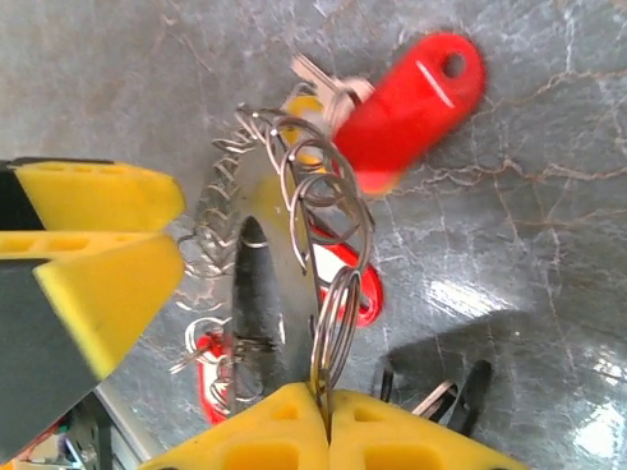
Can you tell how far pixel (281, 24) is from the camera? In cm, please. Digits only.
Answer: 16.2
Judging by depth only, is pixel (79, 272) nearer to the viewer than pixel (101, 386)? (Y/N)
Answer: Y
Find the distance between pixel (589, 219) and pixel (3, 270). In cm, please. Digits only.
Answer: 12.9
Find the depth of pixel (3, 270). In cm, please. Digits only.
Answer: 11.6
